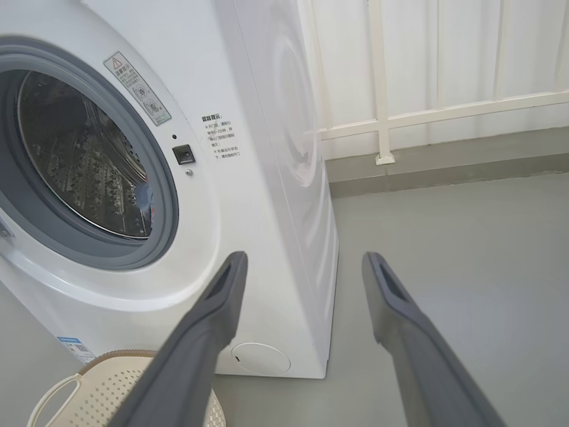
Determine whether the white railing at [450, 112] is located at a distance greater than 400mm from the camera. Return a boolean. True
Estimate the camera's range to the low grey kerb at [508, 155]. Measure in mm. ~960mm.
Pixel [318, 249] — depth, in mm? ~551mm.
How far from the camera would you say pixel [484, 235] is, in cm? ~76cm.
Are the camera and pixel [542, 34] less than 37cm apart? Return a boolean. False
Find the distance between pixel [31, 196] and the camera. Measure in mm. ~478mm.
